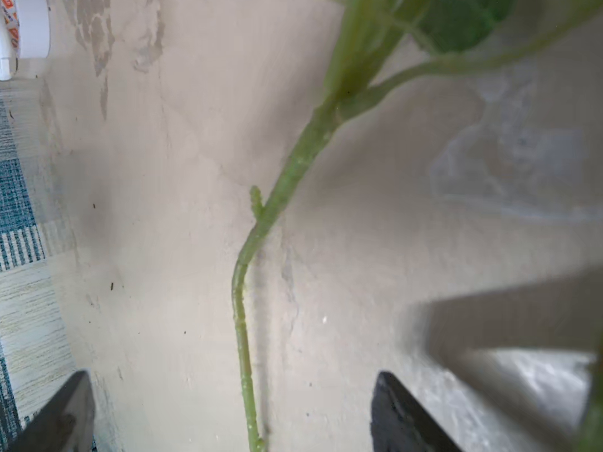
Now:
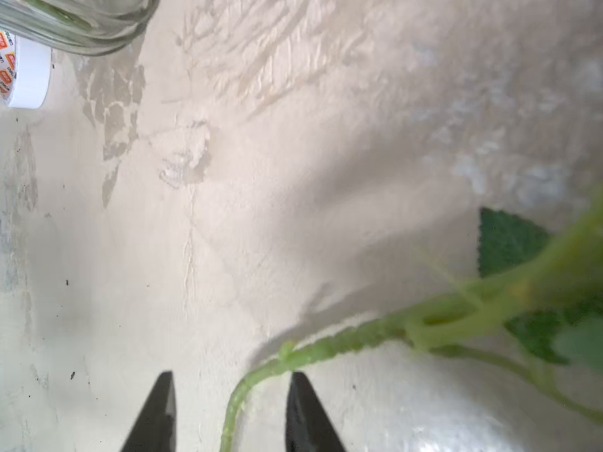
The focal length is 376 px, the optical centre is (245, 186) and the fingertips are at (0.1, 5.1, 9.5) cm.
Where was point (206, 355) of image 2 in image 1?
[191, 212]
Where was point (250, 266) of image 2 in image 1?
[205, 113]
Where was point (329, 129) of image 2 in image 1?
out of view
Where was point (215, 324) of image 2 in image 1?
[190, 181]
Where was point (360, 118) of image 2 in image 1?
out of view
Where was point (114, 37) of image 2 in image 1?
out of view
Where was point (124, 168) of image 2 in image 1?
[110, 75]
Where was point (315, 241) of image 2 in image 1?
[244, 60]
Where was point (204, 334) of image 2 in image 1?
[186, 195]
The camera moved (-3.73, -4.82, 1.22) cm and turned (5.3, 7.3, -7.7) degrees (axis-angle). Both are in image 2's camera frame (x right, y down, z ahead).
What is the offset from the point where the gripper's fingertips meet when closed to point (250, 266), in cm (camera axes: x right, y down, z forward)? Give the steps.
In image 1: (205, 113)
Lens distortion: small, but non-square pixels can throw off triangulation
Estimated depth ≈ 15.0 cm
Right of the camera ≈ 0.2 cm
Down from the camera ≈ 3.0 cm
From the fingertips = (right, down, depth) − fingertips = (0.2, 3.0, 15.0) − (0.1, 5.1, 9.5) = (0.1, -2.1, 5.5) cm
Would closing now pinch that exact spot? no
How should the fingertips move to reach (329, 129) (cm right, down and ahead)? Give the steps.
In image 1: out of view, so can't triangulate
Estimated depth ≈ 12.1 cm
Right of the camera = (x − centre x) × depth ÷ focal length = (329 − 245) × 12.1 ÷ 376 = 2.7 cm
Down from the camera = (y − centre y) × depth ÷ focal length = (129 − 186) × 12.1 ÷ 376 = -1.8 cm
From the fingertips = (right, down, depth) − fingertips = (2.7, -1.8, 12.1) − (0.1, 5.1, 9.5) = (2.6, -6.9, 2.6) cm
Would closing now pinch that exact spot? no
